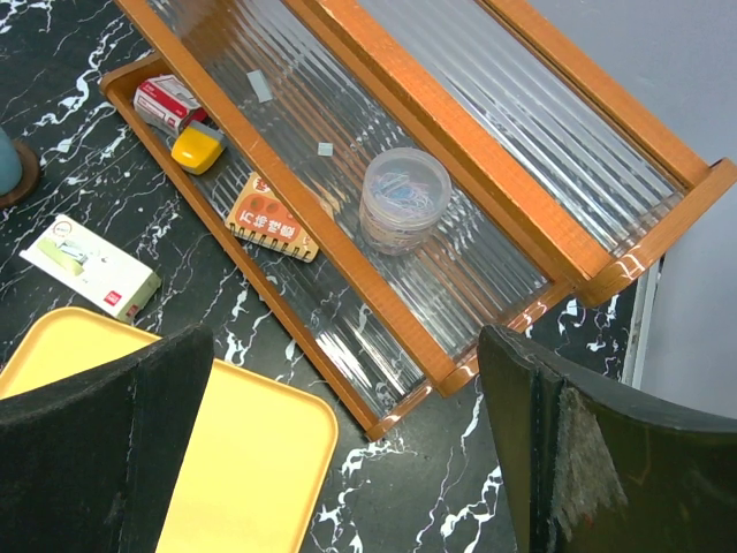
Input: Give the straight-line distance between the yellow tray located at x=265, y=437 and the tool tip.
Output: ~12.5 inches.
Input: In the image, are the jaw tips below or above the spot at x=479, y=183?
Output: Below.
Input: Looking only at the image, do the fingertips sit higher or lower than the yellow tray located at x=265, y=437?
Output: Higher.
